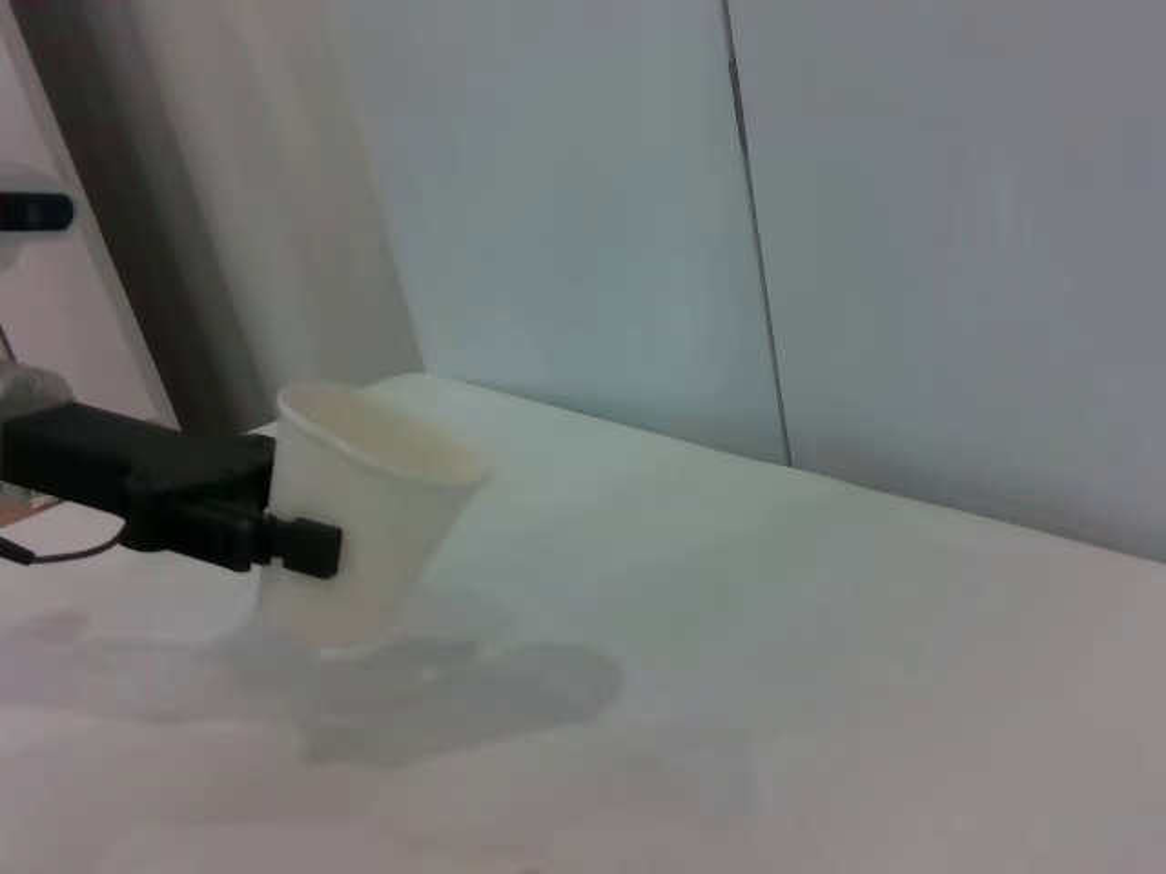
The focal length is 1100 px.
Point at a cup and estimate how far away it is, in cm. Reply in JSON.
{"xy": [361, 468], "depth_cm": 40.5}
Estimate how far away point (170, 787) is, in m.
0.474
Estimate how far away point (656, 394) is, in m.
0.720
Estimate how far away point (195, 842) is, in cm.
43.6
